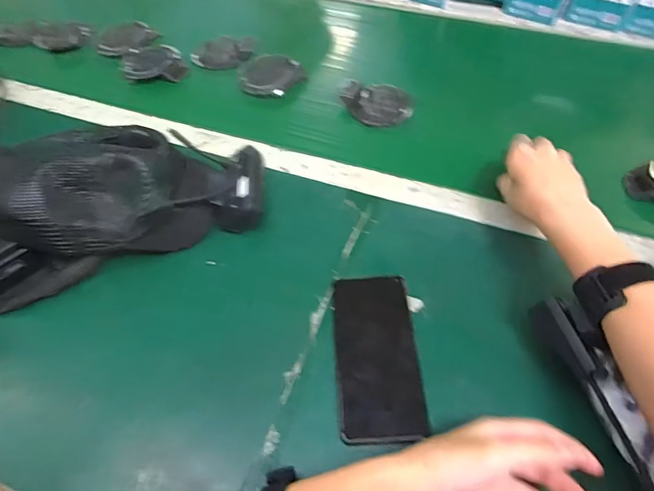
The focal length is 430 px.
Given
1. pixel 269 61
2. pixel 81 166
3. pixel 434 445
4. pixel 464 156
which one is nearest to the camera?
pixel 434 445

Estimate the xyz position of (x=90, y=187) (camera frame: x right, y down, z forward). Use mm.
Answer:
(-226, -55, 412)

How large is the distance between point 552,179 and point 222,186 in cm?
33.7

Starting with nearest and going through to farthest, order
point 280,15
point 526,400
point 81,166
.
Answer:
point 526,400
point 81,166
point 280,15

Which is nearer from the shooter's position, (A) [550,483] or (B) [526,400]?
(A) [550,483]

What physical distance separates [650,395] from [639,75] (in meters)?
0.816

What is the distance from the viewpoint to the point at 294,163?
1.775 ft

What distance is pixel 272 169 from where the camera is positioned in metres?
0.537

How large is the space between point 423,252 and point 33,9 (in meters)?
1.459

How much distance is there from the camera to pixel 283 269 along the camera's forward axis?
47.9cm

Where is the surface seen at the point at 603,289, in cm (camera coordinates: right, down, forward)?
(20.3, 3.3, 31.8)

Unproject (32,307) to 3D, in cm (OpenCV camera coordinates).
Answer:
(-30.1, 6.4, 44.3)

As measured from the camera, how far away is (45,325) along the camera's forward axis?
0.432 meters

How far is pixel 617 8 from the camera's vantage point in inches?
26.42

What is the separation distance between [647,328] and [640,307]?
18 millimetres

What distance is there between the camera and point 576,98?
94.8 cm

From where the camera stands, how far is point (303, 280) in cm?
46.9

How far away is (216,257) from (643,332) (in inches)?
15.18

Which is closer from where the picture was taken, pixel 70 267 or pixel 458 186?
pixel 70 267

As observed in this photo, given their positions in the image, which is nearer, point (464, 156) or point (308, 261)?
point (308, 261)

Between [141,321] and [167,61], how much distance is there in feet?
1.439

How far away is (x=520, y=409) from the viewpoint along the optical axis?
0.377 meters

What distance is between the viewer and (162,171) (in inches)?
18.04
